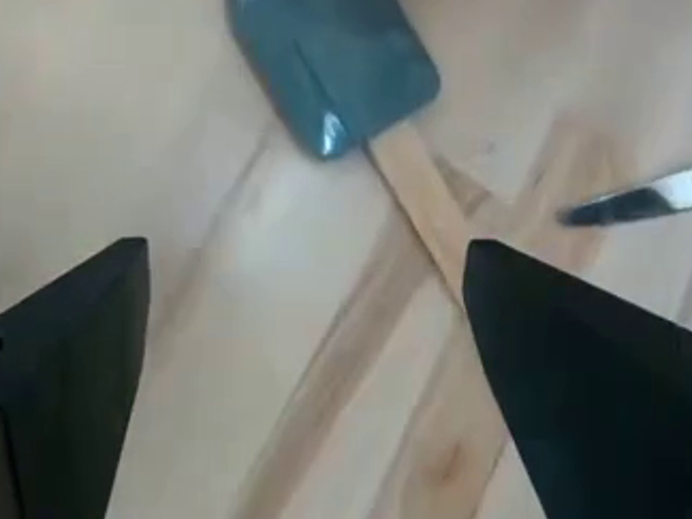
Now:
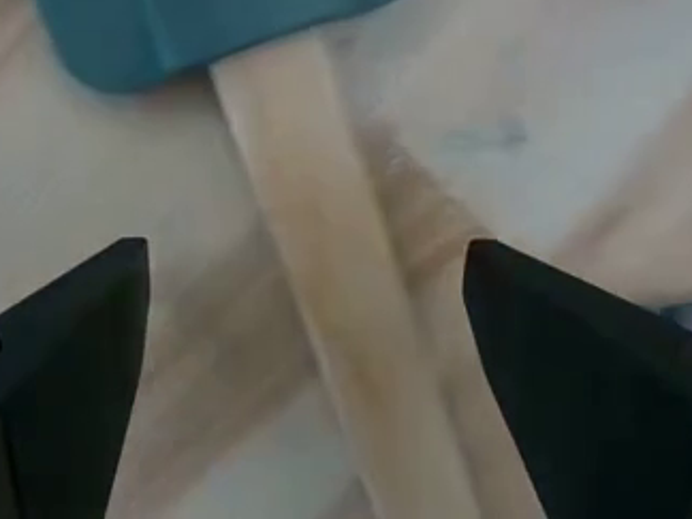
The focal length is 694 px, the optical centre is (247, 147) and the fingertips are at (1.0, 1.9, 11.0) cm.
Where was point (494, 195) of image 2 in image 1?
[488, 174]
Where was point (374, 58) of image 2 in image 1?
[430, 126]
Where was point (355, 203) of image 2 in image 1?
[436, 185]
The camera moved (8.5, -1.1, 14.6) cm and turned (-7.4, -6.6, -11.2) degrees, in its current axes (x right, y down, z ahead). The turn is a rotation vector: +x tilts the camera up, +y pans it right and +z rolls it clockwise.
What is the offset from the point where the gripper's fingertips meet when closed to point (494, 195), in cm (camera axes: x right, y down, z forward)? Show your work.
Match in image 1: (488, 174)
Lens distortion: small
Corrected for the turn = (488, 174) rotated by (7.4, 6.6, 11.2) degrees = (579, 140)
Shift in x = 579 − 494 = 85 px
Pixels from centre = 579 − 247 = 332 px
Depth = (focal length × move right − pixels from centre × move ahead) ÷ shift = (694 × 8.5 − 332 × 14.6) ÷ 85 = (5899 − 4847.2) ÷ 85 = 1051.8 ÷ 85 = 12.4 cm
Right of the camera = (x − centre x) × depth ÷ focal length = (494 − 247) × 12.4 ÷ 694 = 4.4 cm
Down from the camera = (y − centre y) × depth ÷ focal length = (195 − 147) × 12.4 ÷ 694 = 0.9 cm
From the fingertips = (right, down, depth) − fingertips = (4.4, 0.9, 12.4) − (1.0, 1.9, 11.0) = (3.4, -1.0, 1.4) cm
Between the fingers? no
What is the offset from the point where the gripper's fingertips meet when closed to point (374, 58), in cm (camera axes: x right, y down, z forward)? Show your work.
Match in image 1: (430, 126)
Lens distortion: small
Corrected for the turn = (430, 126) rotated by (7.4, 6.6, 11.2) degrees = (530, 79)
Shift in x = 530 − 374 = 156 px
Pixels from centre = 530 − 247 = 283 px
Depth = (focal length × move right − pixels from centre × move ahead) ÷ shift = (694 × 8.5 − 283 × 14.6) ÷ 156 = (5899 − 4131.8) ÷ 156 = 1767.2 ÷ 156 = 11.3 cm
Right of the camera = (x − centre x) × depth ÷ focal length = (374 − 247) × 11.3 ÷ 694 = 2.1 cm
Down from the camera = (y − centre y) × depth ÷ focal length = (58 − 147) × 11.3 ÷ 694 = -1.4 cm
From the fingertips = (right, down, depth) − fingertips = (2.1, -1.4, 11.3) − (1.0, 1.9, 11.0) = (1.1, -3.3, 0.3) cm
Between the fingers? no
